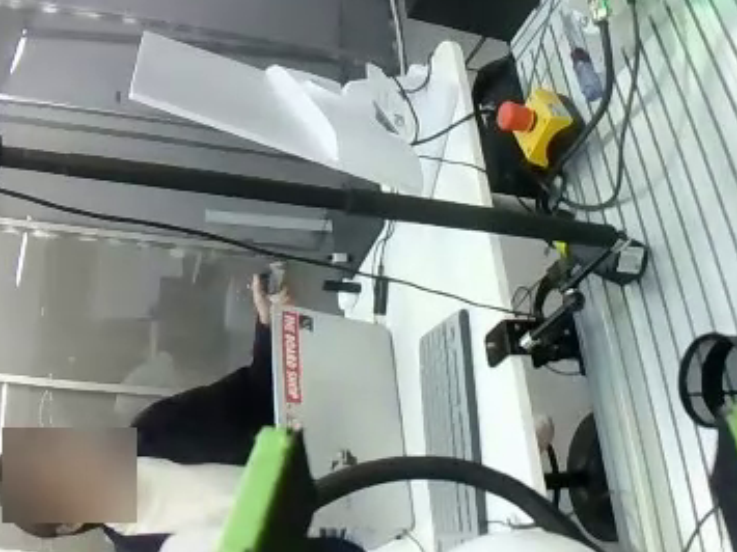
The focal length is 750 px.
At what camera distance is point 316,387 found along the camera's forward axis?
110.8 centimetres

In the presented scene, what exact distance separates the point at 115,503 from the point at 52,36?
260.9 centimetres

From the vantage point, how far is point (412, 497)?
1.087 m

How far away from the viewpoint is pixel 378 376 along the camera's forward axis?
3.862 feet

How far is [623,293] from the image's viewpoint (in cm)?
82.3

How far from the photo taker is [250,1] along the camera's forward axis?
3.908m

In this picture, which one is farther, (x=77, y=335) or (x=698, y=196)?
(x=77, y=335)

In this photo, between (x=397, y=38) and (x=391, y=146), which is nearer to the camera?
(x=391, y=146)

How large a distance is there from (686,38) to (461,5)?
160.1cm

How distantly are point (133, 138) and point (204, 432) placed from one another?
202.1 centimetres

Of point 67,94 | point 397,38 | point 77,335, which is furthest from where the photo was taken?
point 397,38

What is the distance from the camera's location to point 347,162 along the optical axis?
0.856 meters

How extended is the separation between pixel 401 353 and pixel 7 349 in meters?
1.861

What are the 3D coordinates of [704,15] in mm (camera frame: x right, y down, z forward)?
(361, -284, 718)

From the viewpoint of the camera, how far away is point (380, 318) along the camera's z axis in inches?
50.80

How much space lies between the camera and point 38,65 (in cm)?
312.2

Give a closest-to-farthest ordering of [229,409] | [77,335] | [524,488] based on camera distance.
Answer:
[524,488]
[229,409]
[77,335]

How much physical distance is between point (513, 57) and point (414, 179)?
357 mm

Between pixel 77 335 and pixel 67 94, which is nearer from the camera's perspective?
pixel 77 335

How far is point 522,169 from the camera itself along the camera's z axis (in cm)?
100.0

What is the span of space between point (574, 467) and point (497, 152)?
1.467 ft

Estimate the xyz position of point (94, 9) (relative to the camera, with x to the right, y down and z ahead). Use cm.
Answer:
(-139.5, -129.3, 339.5)

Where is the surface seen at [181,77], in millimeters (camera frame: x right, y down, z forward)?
(-253, -258, 949)
